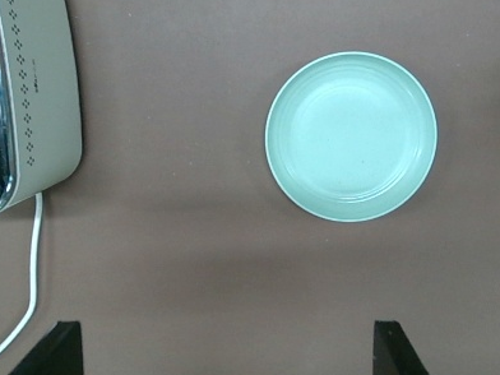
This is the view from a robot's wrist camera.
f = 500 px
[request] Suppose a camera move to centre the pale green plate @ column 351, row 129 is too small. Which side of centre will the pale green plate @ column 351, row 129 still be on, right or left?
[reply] Right
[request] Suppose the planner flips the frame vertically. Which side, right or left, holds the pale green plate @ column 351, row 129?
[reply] Right
